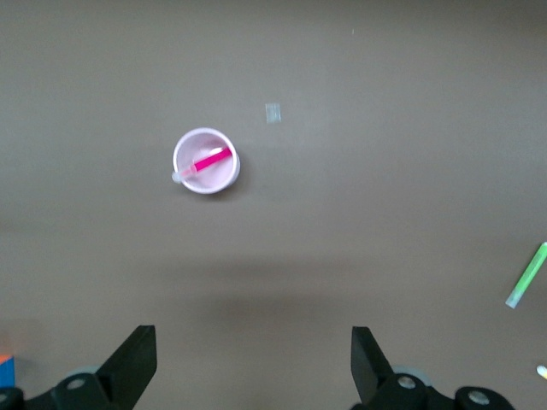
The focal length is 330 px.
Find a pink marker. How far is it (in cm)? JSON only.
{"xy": [225, 153], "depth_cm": 52.0}
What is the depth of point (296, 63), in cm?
53.8
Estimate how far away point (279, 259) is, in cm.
57.7
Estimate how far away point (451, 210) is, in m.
0.575
